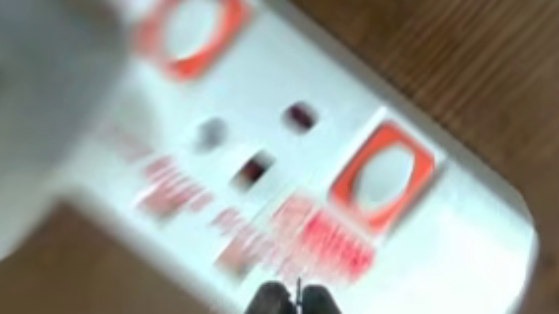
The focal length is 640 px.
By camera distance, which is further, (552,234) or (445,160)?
(552,234)

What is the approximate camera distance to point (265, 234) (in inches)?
5.84

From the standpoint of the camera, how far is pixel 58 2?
0.424 feet

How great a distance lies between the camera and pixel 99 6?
0.424ft

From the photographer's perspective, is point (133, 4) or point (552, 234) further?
point (552, 234)

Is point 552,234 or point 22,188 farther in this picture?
point 552,234

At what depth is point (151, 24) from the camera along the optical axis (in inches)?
5.12

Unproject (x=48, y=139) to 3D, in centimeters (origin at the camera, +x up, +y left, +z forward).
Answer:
(0.4, 4.9, 13.9)

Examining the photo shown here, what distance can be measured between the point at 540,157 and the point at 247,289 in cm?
7.8

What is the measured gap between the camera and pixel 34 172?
0.466ft

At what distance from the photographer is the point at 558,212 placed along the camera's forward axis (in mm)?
161

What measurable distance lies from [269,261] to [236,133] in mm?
32

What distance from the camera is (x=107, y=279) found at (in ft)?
0.64

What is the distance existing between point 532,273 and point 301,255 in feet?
0.21

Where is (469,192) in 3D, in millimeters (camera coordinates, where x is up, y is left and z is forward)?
(-8, -41, 140)

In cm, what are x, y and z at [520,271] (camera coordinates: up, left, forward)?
(-2.5, -5.4, 14.6)

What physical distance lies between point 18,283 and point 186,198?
0.08m

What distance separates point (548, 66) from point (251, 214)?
7.7cm

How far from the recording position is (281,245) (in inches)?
5.86

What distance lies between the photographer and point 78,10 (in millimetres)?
129
